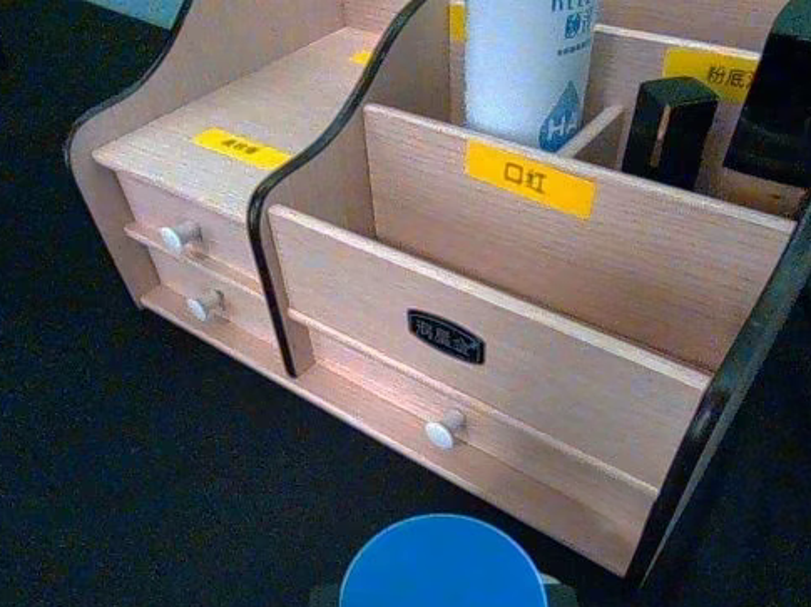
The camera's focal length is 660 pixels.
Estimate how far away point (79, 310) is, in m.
0.344
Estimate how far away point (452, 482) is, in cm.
26.0
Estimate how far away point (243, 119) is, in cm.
29.8
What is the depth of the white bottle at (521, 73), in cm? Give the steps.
Physical size: about 4.4 cm
Edge pixels: (463, 72), (588, 76)
Size in the image = sqrt((588 - 463)^2 + (76 - 72)^2) = 125 px
Depth = focal length * physical size / size in the image = 660 * 4.4 / 125 = 23.2 cm
